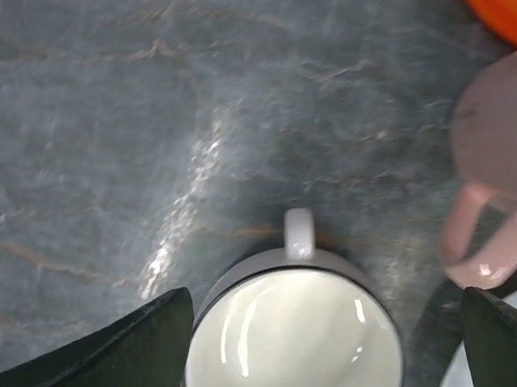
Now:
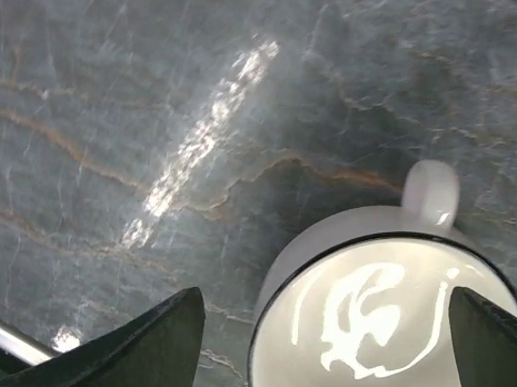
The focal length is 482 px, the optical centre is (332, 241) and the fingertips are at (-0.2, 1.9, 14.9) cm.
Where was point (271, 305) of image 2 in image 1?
[192, 343]
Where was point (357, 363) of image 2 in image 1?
[281, 377]
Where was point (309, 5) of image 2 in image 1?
[187, 112]
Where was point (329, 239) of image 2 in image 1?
[228, 284]
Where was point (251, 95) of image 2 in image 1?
[157, 186]
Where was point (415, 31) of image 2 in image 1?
[270, 115]
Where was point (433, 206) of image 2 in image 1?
[295, 243]
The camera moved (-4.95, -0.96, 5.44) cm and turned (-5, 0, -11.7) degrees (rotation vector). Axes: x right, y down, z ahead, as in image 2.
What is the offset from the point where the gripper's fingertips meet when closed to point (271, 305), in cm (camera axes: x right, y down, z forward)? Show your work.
Match in image 1: (192, 343)
Lens distortion: small
With the camera's turn undone = (192, 343) rotated by (5, 0, 11.7) degrees = (180, 270)
Disparity in x = 180 - 271 = -91 px
Pixels from centre = 180 - 332 = -152 px
Depth = (focal length × move right - pixels from centre × move ahead) / disparity = (482 × (-4.95) - (-152) × 5.44) / (-91) = (-2385.9 - (-826.88)) / (-91) = -1559.02 / (-91) = 17.1 cm
Right of the camera = (x - centre x) × depth / focal length = (271 - 332) × 17.1 / 482 = -2.2 cm
Down from the camera = (y - centre y) × depth / focal length = (305 - 241) × 17.1 / 482 = 2.3 cm
Offset = (right, down, depth) - fingertips = (-2.2, 2.3, 17.1) - (-0.2, 1.9, 14.9) = (-2.0, 0.4, 2.2) cm
Between the fingers? no
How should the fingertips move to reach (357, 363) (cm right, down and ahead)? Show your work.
Match in image 1: (281, 377)
Lens distortion: small
With the camera's turn undone = (281, 377) rotated by (5, 0, 11.7) degrees = (260, 320)
Disparity in x = 260 - 357 = -97 px
Pixels from centre = 260 - 332 = -72 px
Depth = (focal length × move right - pixels from centre × move ahead) / disparity = (482 × (-4.95) - (-72) × 5.44) / (-97) = (-2385.9 - (-391.68)) / (-97) = -1994.22 / (-97) = 20.6 cm
Right of the camera = (x - centre x) × depth / focal length = (357 - 332) × 20.6 / 482 = 1.1 cm
Down from the camera = (y - centre y) × depth / focal length = (363 - 241) × 20.6 / 482 = 5.2 cm
Offset = (right, down, depth) - fingertips = (1.1, 5.2, 20.6) - (-0.2, 1.9, 14.9) = (1.3, 3.3, 5.7) cm
Between the fingers? no
